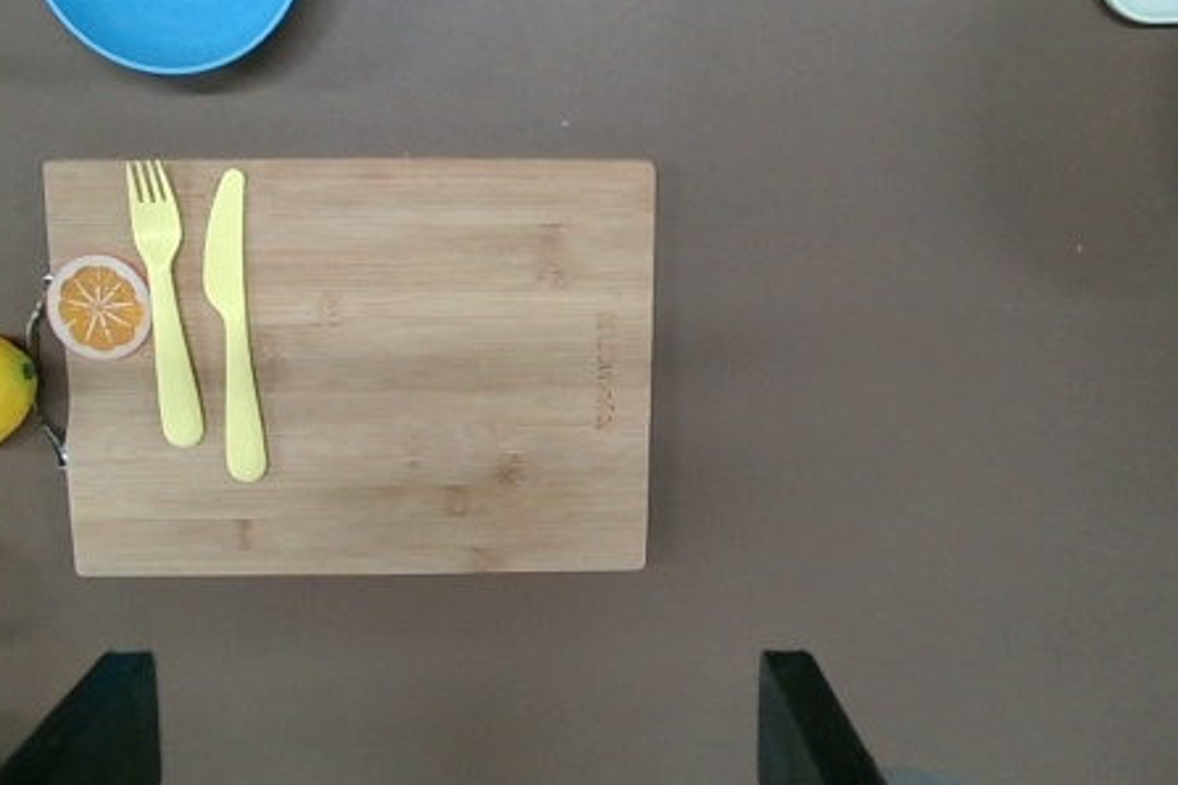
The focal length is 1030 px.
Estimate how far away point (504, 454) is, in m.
0.580
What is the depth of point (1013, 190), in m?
0.582
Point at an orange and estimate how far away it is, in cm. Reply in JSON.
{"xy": [98, 296], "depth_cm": 55.2}
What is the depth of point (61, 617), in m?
0.599
